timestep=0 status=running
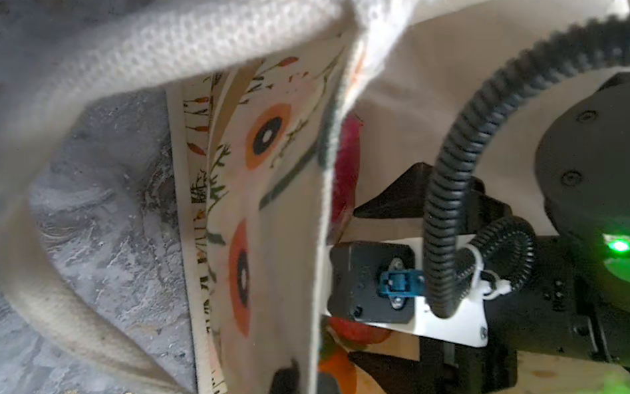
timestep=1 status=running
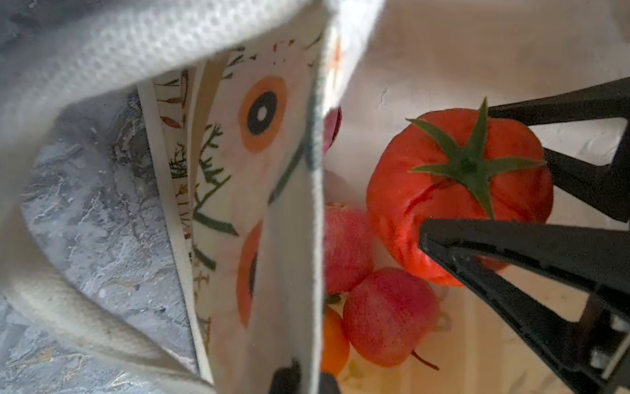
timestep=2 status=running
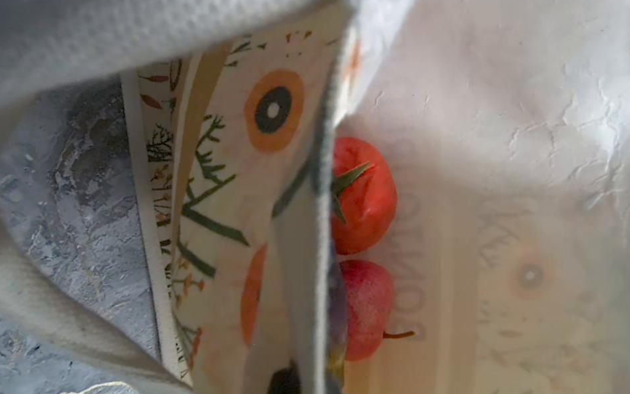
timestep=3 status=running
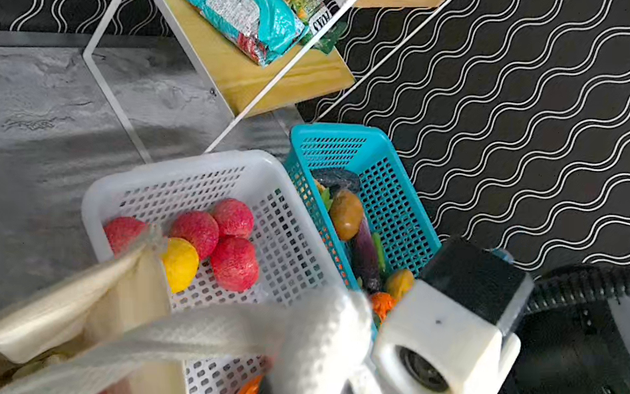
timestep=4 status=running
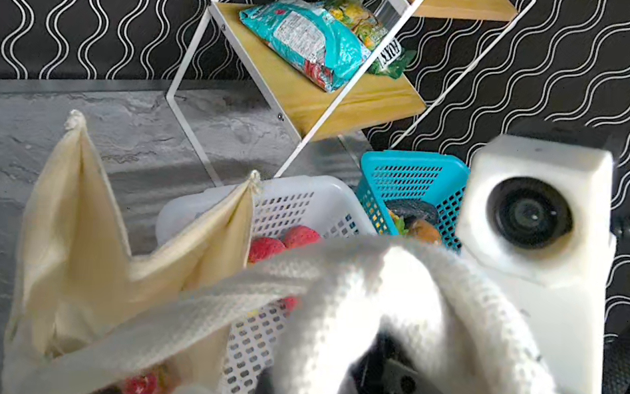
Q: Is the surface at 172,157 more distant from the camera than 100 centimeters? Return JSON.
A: {"answer": false}
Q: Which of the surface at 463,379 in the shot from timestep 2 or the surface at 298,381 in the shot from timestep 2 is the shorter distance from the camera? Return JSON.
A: {"answer": "surface at 298,381 in the shot from timestep 2"}
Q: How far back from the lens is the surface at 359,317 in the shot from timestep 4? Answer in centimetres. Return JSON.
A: {"answer_cm": 9.0}
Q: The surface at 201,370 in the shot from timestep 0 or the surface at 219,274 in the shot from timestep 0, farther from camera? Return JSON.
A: {"answer": "surface at 201,370 in the shot from timestep 0"}
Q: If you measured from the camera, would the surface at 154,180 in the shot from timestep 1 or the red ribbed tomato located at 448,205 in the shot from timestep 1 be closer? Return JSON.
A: {"answer": "red ribbed tomato located at 448,205 in the shot from timestep 1"}
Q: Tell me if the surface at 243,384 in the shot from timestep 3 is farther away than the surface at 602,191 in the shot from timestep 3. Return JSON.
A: {"answer": false}
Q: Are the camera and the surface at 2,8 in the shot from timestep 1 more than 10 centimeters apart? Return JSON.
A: {"answer": true}
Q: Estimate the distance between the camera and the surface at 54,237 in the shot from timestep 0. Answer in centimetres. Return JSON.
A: {"answer_cm": 27.0}
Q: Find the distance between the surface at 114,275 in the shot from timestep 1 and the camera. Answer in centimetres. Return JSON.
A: {"answer_cm": 29.7}
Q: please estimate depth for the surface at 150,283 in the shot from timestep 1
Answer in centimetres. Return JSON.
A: {"answer_cm": 30.9}
